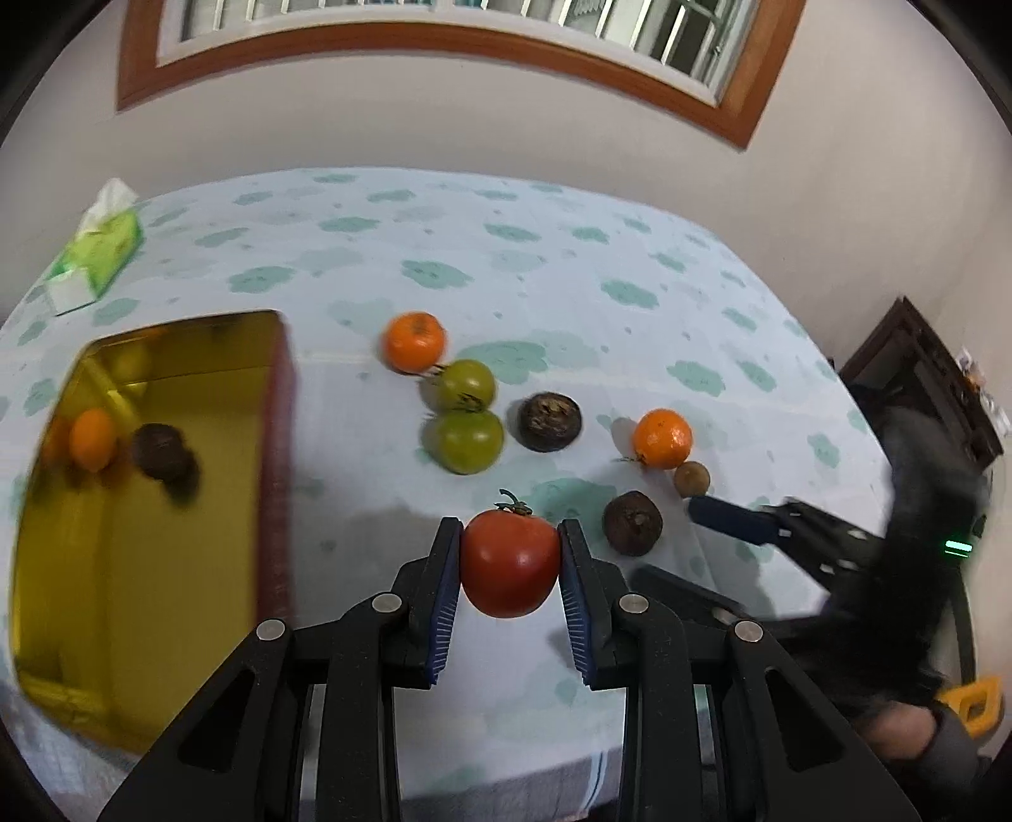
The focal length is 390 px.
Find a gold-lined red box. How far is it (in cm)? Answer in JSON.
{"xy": [190, 506], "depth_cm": 15.8}
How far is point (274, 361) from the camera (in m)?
0.169
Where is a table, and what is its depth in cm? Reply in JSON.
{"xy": [570, 266], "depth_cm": 38.9}
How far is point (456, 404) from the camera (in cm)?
21.2
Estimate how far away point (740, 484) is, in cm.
25.8
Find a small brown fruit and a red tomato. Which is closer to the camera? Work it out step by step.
Small brown fruit: at (691, 478), depth ≈ 22.6 cm
Red tomato: at (510, 563), depth ≈ 10.2 cm
Compare the depths: 10.2 < 22.6
Closer to the camera: red tomato
